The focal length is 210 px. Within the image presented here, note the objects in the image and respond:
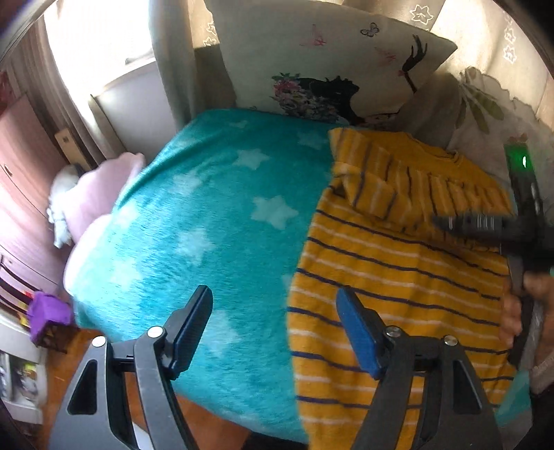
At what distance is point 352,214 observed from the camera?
0.251m

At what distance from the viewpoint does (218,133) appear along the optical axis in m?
0.354

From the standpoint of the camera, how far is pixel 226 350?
0.185 m

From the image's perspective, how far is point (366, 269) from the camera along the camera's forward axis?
21.4cm

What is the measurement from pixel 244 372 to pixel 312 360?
6.8 centimetres

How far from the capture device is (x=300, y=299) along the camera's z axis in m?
0.197

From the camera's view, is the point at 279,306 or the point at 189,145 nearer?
the point at 279,306

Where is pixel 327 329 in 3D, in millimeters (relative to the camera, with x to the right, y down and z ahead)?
(51, 93, 182)

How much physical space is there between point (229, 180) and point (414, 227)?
0.862 feet

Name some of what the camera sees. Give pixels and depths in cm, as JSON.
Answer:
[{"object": "bed", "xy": [208, 207], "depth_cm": 27.8}]

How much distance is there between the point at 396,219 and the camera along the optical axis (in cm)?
22.7

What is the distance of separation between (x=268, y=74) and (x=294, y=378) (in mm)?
414

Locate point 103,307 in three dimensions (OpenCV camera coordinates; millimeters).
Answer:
(-235, 105, 207)

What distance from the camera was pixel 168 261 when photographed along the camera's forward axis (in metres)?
0.241

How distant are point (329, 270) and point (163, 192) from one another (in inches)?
10.54

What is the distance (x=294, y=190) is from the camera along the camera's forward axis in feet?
0.931

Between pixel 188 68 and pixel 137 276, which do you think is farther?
pixel 188 68

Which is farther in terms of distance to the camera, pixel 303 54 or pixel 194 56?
pixel 194 56
